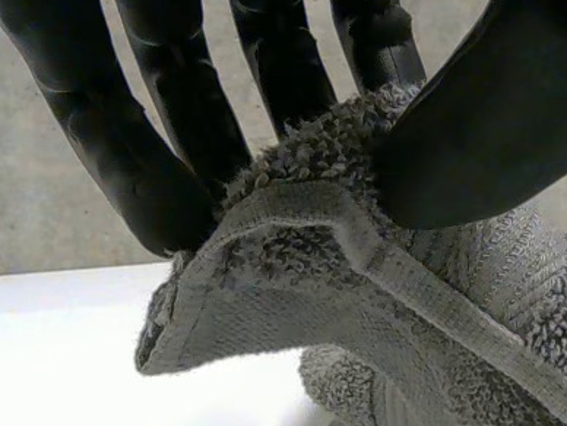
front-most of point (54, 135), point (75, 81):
point (75, 81)
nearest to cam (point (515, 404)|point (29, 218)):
point (515, 404)
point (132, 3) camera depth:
5.4 inches
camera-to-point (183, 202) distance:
4.9 inches
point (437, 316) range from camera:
4.3 inches
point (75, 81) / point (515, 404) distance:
4.8 inches
